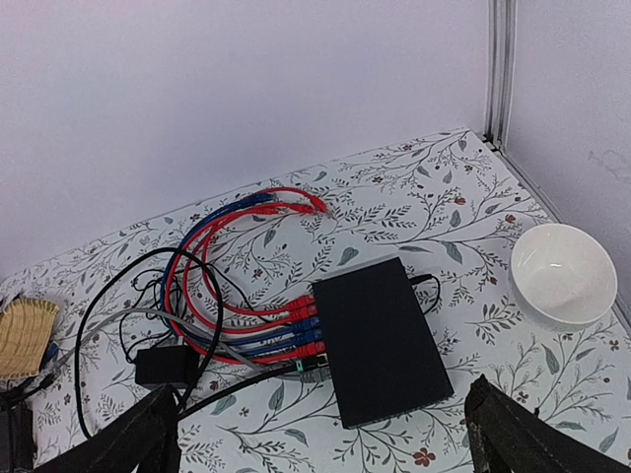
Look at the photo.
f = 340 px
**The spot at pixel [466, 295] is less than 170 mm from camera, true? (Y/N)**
N

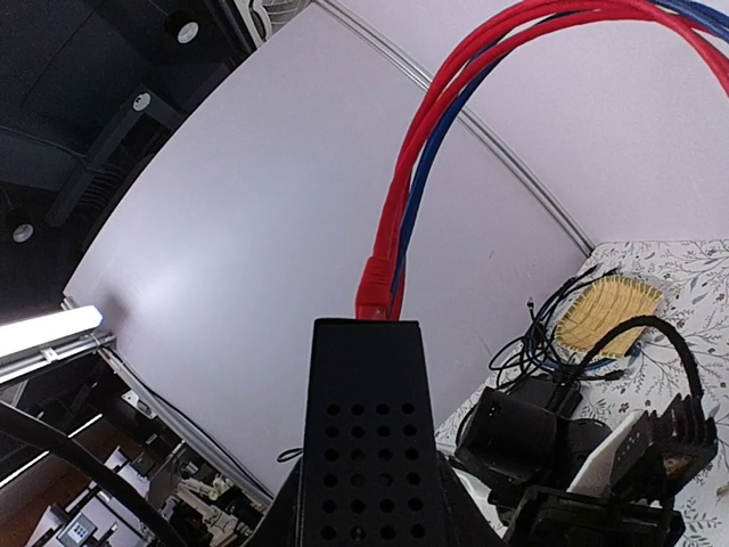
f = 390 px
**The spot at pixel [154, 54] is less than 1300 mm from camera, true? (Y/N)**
N

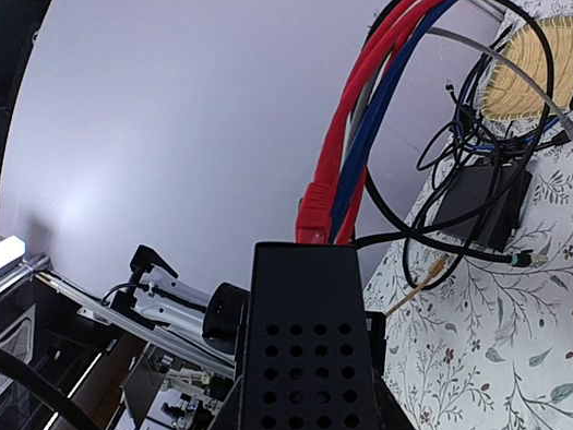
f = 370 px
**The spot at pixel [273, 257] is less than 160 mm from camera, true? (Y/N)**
Y

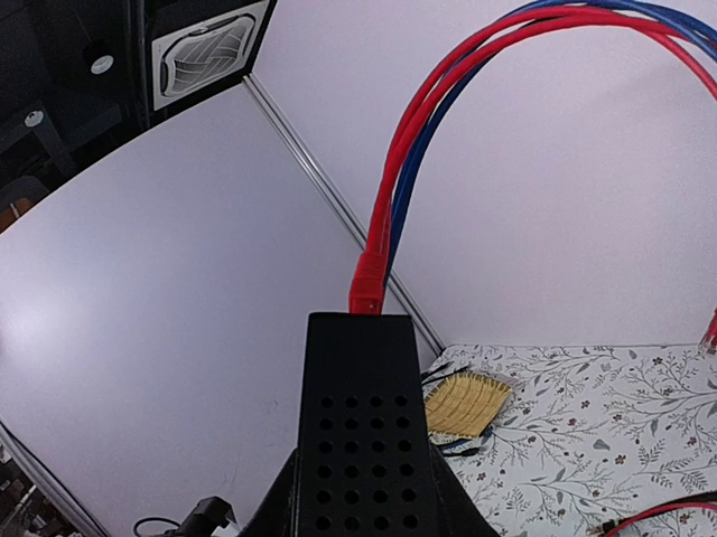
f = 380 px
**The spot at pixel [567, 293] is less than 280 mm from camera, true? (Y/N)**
N

